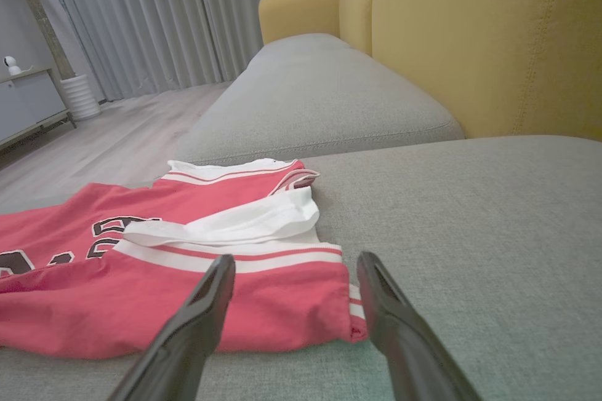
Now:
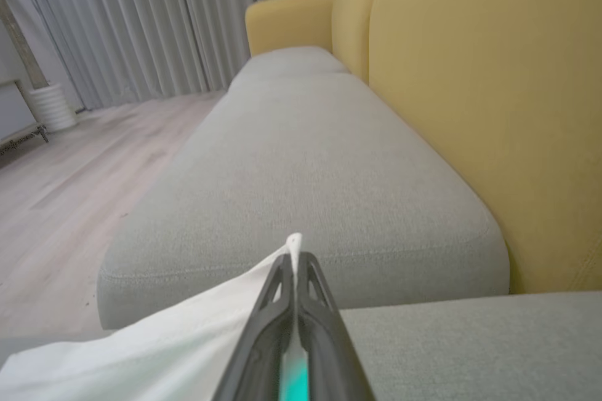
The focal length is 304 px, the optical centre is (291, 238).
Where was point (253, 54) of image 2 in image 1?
[266, 42]
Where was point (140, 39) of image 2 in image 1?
[158, 33]
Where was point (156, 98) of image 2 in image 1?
[173, 89]
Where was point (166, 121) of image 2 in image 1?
[185, 107]
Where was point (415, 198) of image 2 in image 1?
[398, 106]
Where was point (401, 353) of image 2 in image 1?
[378, 148]
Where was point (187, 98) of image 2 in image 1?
[203, 87]
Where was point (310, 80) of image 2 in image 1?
[320, 53]
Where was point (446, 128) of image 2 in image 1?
[427, 71]
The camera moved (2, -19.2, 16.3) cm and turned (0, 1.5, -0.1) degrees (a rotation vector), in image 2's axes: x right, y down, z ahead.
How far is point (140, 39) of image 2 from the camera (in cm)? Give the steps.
In image 1: (158, 33)
Lens distortion: small
Corrected for the turn = (158, 33) rotated by (0, -1.5, 0.1) degrees = (149, 30)
Disparity in x = 149 - 140 = 9 px, too small to triangulate
Estimated depth: about 289.6 cm
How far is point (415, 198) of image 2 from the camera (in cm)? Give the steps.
In image 1: (398, 106)
Lens distortion: small
Corrected for the turn = (398, 106) rotated by (0, -1.5, 0.1) degrees = (389, 107)
Disparity in y = 107 - 198 = -91 px
Pixels from centre = 107 - 238 = -131 px
Depth = (focal length * move down - pixels from centre * move ahead) / disparity = (304 * (-19.2) - (-131) * 16.3) / (-91) = (-5836.8 - (-2135.3)) / (-91) = -3701.5 / (-91) = 40.7 cm
